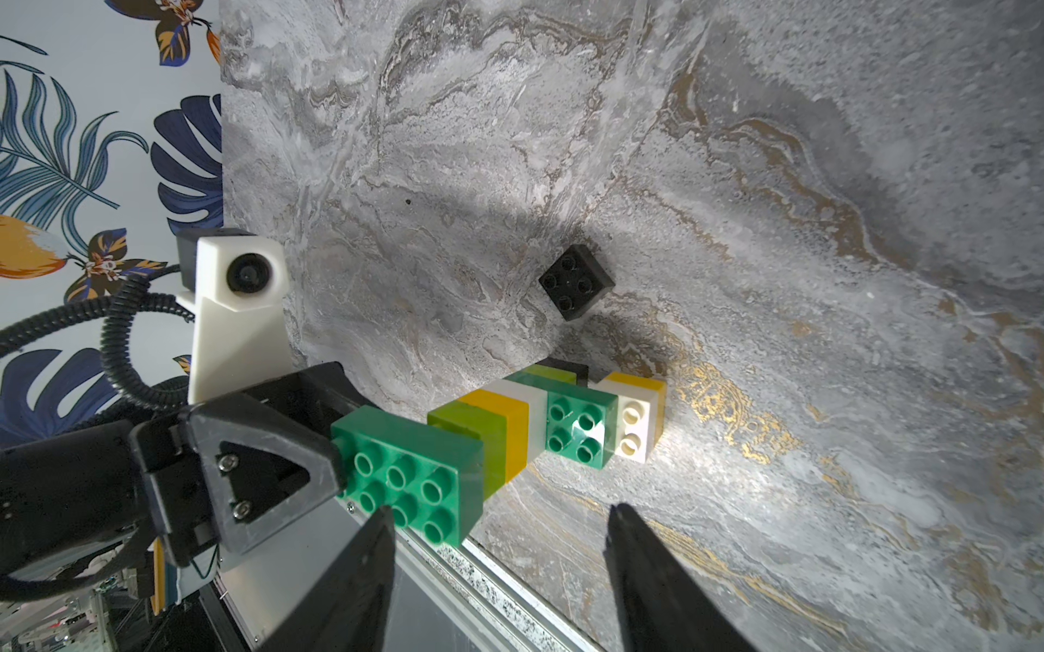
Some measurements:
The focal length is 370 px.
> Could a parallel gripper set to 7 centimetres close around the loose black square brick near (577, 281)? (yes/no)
yes
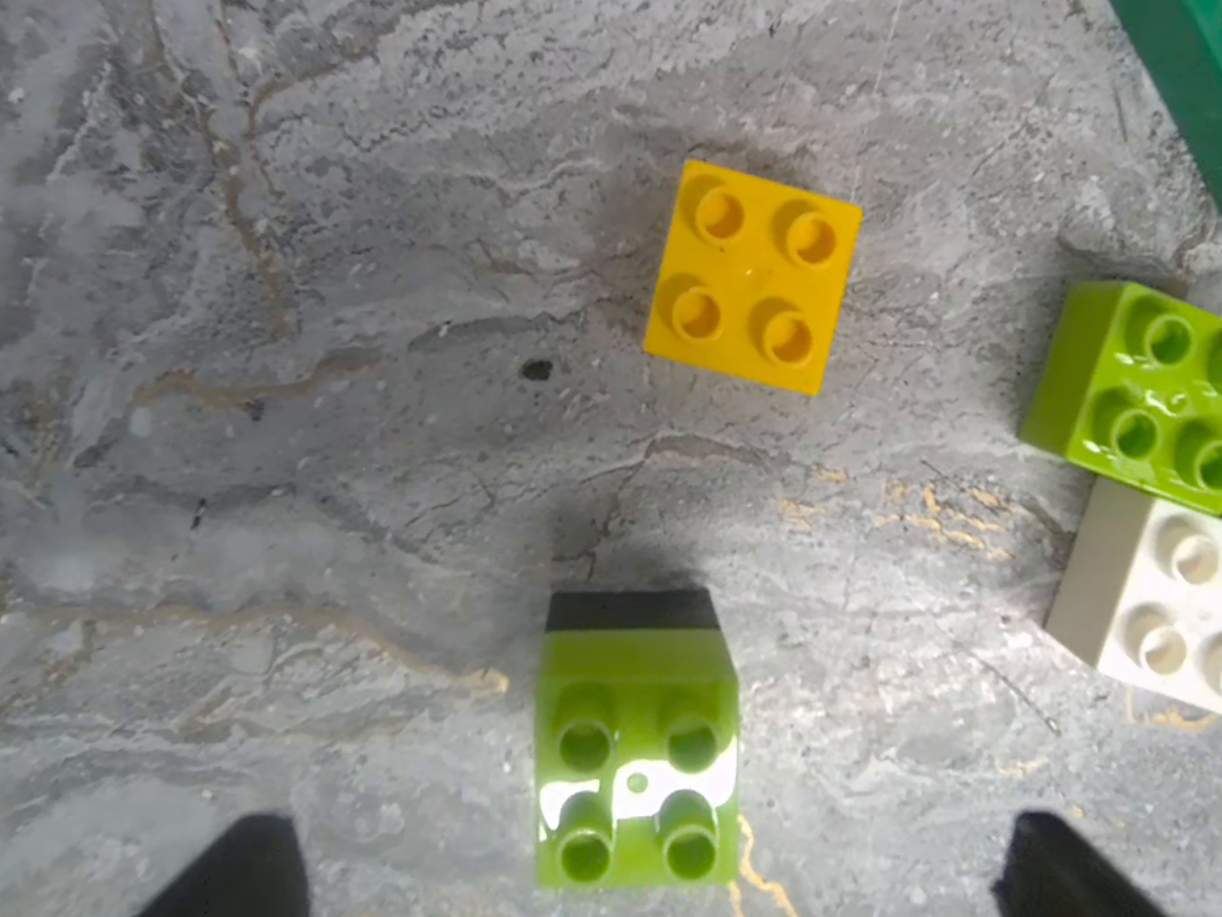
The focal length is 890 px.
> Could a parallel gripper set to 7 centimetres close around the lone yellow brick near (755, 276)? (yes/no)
yes
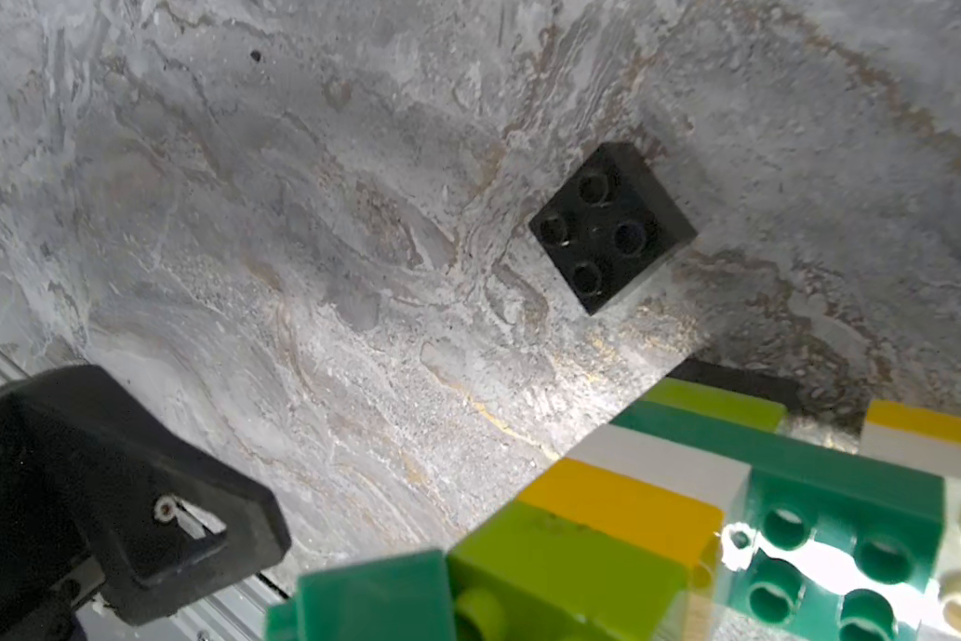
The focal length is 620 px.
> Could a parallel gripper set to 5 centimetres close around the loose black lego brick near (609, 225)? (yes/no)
yes
